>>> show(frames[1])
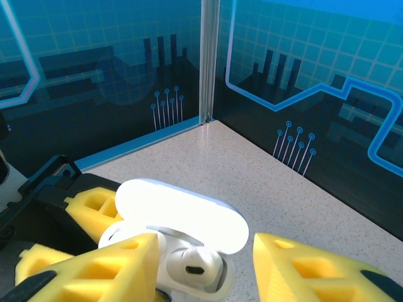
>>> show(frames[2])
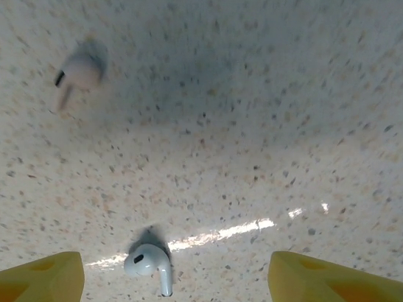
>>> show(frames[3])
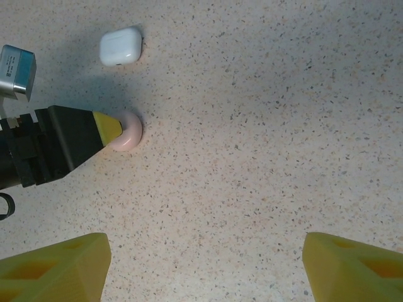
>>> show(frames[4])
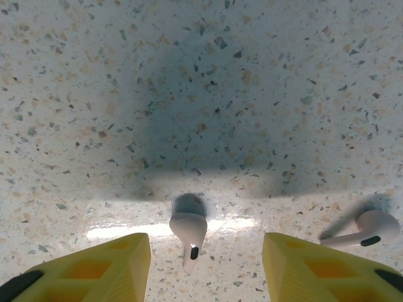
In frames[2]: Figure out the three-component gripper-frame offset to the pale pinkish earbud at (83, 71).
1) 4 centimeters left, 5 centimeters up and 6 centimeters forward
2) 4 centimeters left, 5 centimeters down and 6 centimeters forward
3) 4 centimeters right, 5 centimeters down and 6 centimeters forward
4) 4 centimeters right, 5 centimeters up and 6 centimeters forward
1)
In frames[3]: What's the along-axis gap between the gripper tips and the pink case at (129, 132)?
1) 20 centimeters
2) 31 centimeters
1)
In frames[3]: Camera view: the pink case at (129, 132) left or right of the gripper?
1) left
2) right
1)
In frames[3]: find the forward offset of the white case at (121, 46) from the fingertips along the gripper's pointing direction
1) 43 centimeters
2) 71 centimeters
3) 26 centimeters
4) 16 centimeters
3)
